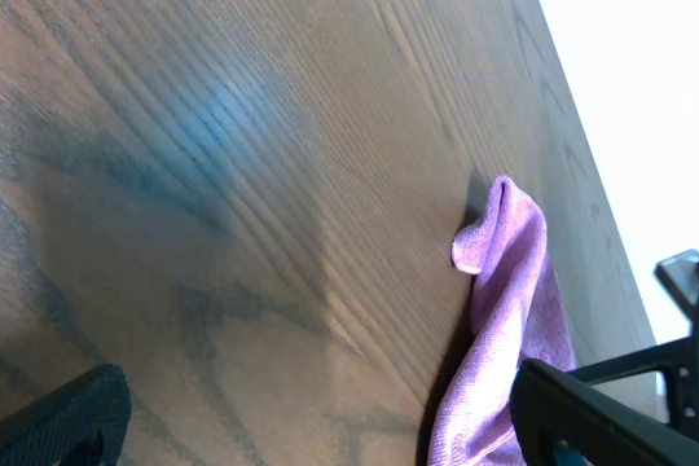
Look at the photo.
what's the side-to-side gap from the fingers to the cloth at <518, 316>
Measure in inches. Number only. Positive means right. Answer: 5.5
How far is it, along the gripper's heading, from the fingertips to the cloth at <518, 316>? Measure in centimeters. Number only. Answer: 16.1
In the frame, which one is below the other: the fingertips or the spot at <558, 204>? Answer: the fingertips
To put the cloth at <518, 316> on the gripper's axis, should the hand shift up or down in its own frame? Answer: down
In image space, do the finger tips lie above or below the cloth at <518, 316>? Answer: below
